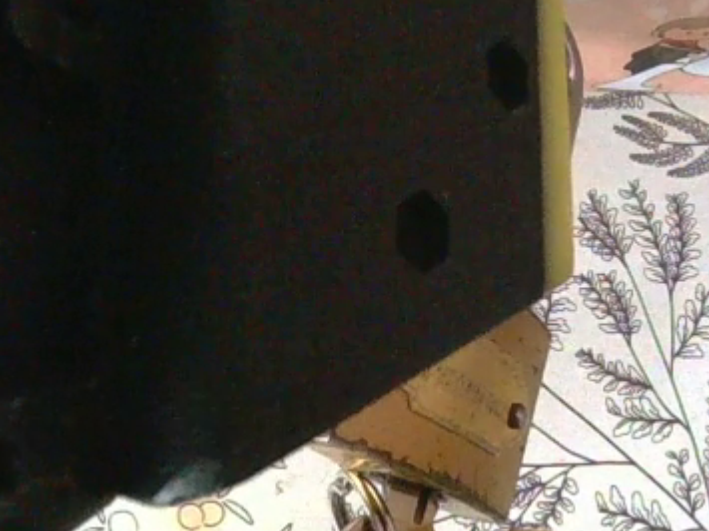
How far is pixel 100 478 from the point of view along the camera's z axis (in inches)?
1.67

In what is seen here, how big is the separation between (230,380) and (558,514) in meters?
0.13

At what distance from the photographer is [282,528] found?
0.15 m

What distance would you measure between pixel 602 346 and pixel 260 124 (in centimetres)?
13.5

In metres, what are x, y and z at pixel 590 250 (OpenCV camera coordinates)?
(0.051, -0.003, 0.166)

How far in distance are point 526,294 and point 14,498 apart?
0.128ft

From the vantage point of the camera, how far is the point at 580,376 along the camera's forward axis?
162 millimetres

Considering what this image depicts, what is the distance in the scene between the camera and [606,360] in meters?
0.16

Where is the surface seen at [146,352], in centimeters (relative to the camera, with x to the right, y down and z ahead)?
(-1.1, 0.5, 4.4)

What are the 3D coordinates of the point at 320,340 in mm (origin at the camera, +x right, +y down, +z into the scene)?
(-2, 4, 46)

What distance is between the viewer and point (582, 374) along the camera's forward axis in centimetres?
16.2

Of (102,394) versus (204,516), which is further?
(204,516)

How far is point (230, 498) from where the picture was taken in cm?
15.3

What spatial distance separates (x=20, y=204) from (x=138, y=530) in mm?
126

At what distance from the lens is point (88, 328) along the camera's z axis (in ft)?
0.14

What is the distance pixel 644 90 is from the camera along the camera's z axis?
16.9cm

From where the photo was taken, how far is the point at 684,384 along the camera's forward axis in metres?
0.16

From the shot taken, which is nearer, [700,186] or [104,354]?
[104,354]

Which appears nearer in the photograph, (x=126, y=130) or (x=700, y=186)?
(x=126, y=130)

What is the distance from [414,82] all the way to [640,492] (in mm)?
135
